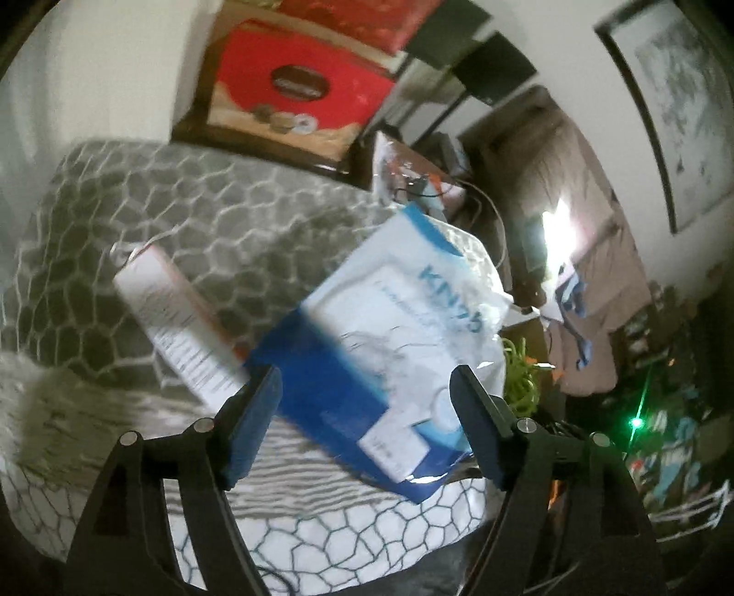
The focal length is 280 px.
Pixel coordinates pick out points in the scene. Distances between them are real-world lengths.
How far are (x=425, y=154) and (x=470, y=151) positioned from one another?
193 millimetres

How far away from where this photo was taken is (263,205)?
25.3 centimetres

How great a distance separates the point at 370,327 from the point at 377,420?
57 mm

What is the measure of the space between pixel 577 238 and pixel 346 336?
121.2 cm

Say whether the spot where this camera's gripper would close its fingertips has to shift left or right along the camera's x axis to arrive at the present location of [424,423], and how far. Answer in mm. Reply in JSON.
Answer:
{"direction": "right", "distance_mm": 38}

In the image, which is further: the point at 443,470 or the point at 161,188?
the point at 161,188

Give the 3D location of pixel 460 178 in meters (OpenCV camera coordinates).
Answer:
(0.324, -0.397, 0.854)

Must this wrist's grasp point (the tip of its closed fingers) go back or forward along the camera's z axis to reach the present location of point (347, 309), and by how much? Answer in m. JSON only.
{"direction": "forward", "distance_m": 0.042}

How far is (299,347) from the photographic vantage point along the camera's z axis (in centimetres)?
15.5

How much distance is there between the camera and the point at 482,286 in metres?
0.26

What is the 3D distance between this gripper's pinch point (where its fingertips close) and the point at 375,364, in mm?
36

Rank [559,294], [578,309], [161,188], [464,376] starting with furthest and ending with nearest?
[578,309]
[559,294]
[161,188]
[464,376]

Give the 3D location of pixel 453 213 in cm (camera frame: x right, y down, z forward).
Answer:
(25.6, -23.7, 75.8)

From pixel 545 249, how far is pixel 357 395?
592mm

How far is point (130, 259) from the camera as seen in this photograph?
6.37 inches

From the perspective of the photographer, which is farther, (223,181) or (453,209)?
(453,209)

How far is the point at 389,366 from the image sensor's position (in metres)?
0.17

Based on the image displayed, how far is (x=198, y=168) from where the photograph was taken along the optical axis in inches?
8.91

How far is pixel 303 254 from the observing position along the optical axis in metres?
0.26

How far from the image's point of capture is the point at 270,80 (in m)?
0.40

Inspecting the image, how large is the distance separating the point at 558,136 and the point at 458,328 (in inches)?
37.47

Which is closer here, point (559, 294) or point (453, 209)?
point (453, 209)

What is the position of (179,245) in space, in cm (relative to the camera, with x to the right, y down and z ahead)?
(-15.3, -4.2, 19.7)

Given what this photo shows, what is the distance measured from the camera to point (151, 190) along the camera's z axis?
0.19 m

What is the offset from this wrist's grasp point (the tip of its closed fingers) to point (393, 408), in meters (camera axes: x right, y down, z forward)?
(0.018, 0.032, 0.029)

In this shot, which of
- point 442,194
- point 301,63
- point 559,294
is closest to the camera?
point 301,63

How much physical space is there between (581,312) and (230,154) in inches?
64.08
